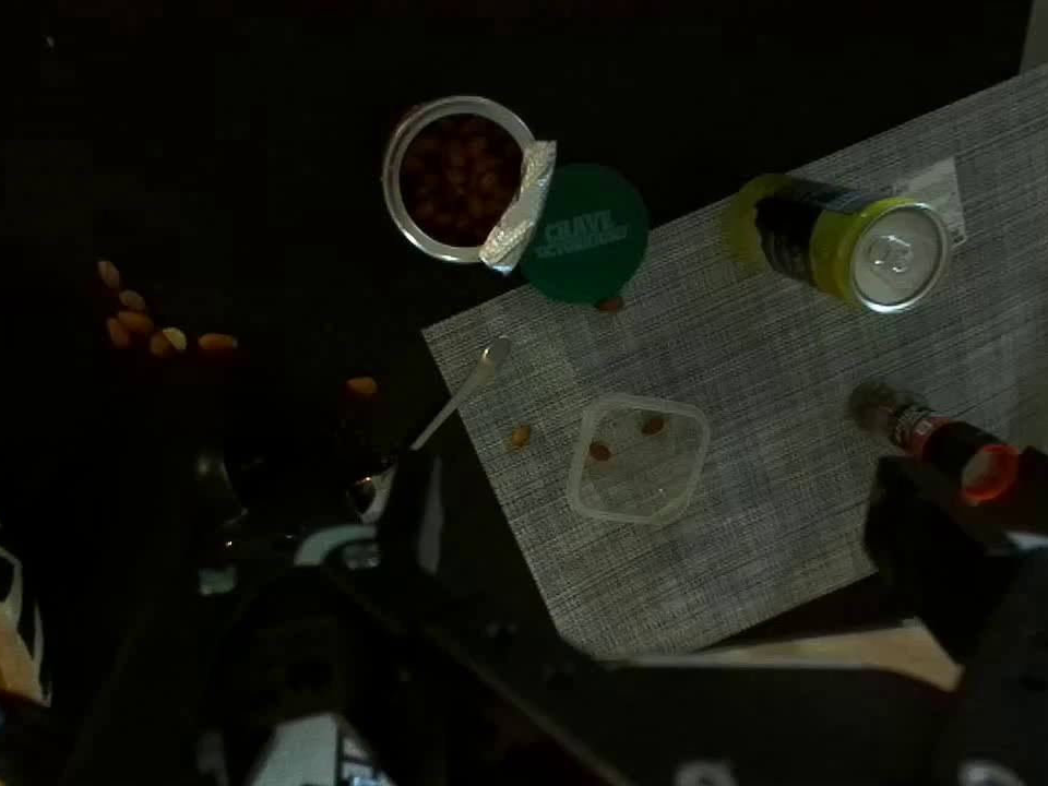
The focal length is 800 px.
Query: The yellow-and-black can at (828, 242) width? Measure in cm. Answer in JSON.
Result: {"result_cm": 5.7}
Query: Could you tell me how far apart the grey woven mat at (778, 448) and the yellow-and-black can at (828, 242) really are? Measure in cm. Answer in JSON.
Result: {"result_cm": 21.8}
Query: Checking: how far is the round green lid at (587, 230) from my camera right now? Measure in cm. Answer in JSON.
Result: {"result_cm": 48.9}
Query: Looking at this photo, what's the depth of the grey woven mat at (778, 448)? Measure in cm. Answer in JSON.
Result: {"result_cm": 58.1}
